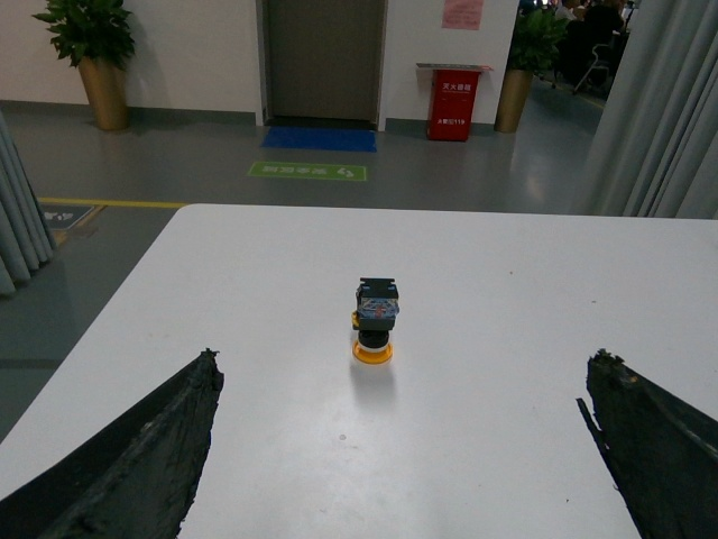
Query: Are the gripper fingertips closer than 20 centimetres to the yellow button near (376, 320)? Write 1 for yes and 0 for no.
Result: 0
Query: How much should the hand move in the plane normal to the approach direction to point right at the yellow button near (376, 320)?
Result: right 0.7 centimetres; down 15.8 centimetres
